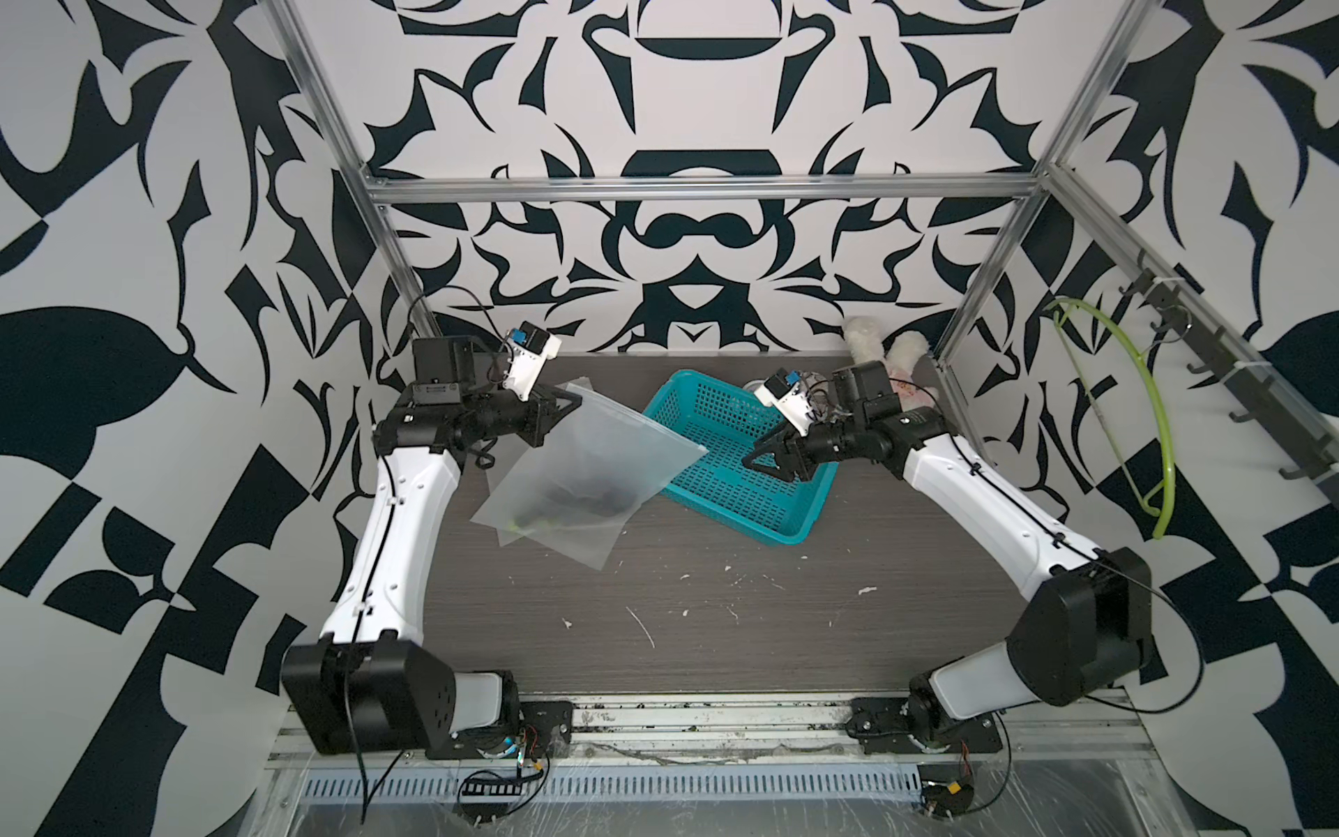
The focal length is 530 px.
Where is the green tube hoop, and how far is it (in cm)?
(1071, 303), 84.8 cm
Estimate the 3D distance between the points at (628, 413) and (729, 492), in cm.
31.9
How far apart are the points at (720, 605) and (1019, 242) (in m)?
0.878
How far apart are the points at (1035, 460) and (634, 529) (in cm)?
74.6
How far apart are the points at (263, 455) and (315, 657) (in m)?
0.468
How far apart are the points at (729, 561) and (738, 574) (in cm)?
2.6
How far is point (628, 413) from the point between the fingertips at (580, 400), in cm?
7.5
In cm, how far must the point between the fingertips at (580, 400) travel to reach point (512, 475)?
18.2
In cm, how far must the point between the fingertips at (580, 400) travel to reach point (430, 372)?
21.8
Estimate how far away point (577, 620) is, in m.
0.854
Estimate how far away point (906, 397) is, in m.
1.022
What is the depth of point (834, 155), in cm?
91.4
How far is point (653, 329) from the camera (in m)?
1.213
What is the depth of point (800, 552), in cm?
92.6
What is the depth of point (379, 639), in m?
0.400
